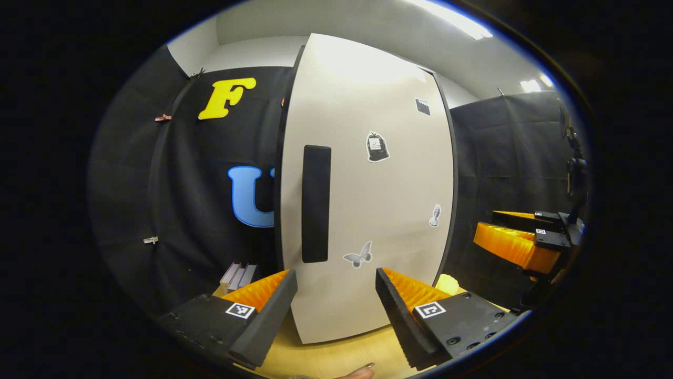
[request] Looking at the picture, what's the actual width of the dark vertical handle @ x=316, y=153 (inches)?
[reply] It's about 1.6 in across.
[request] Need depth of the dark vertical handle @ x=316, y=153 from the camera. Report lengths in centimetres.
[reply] Somewhere near 25.2 cm.
